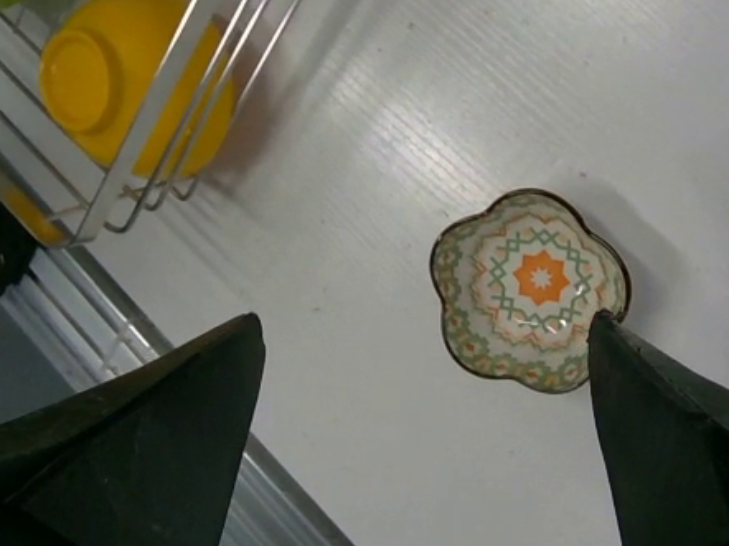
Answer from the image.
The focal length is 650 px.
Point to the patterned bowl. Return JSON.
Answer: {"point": [535, 287]}
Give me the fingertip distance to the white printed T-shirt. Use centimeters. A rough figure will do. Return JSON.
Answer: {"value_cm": null}
